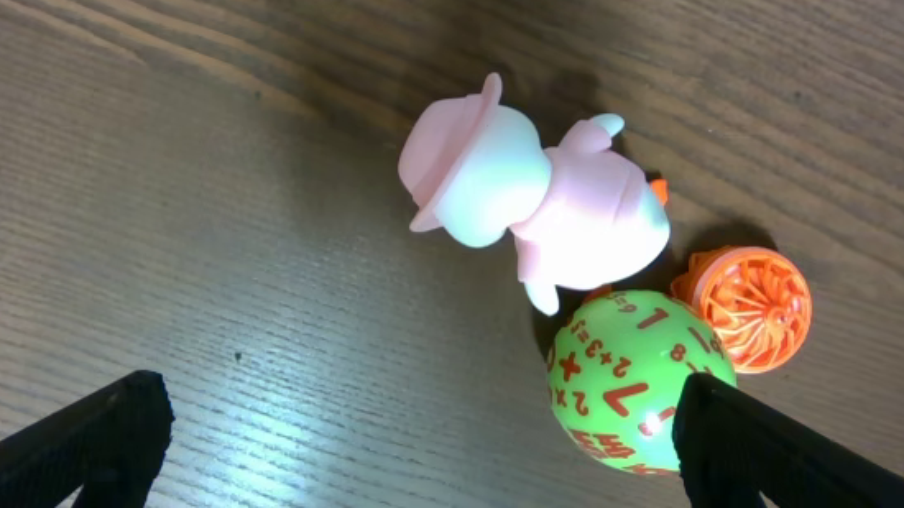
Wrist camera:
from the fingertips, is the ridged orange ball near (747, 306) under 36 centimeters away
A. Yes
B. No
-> A
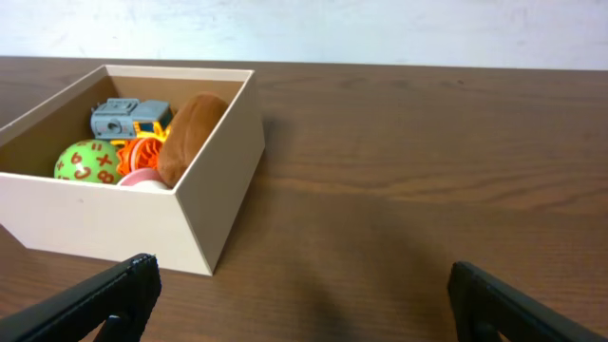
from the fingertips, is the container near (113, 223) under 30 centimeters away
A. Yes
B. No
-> A
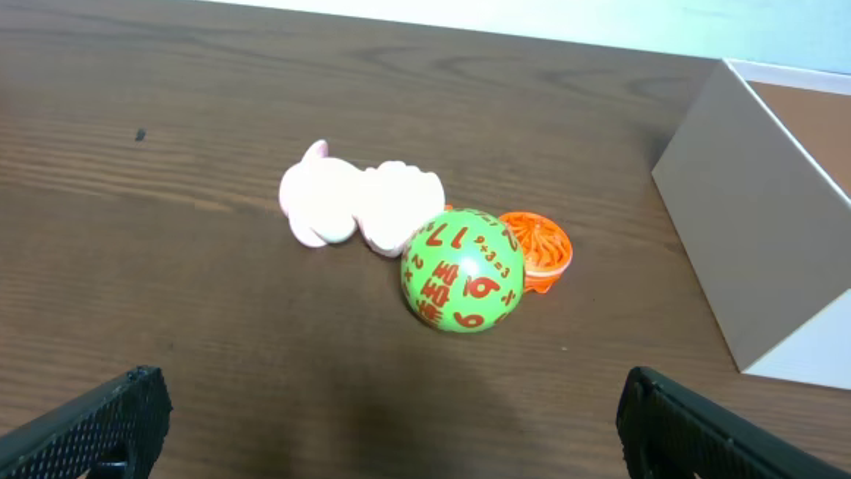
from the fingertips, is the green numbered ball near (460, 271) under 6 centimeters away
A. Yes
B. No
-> B
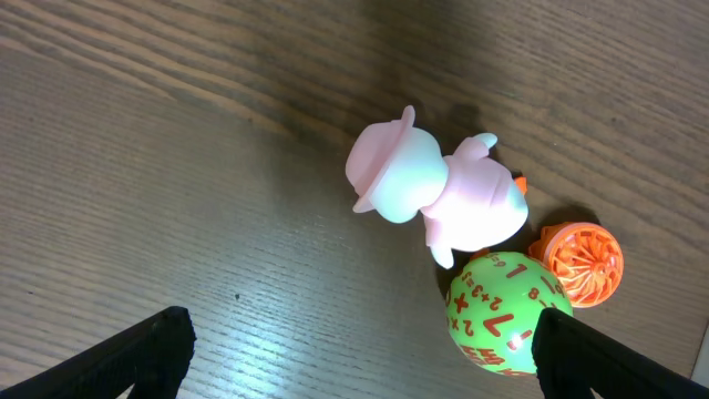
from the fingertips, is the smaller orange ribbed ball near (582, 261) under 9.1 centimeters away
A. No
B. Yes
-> A
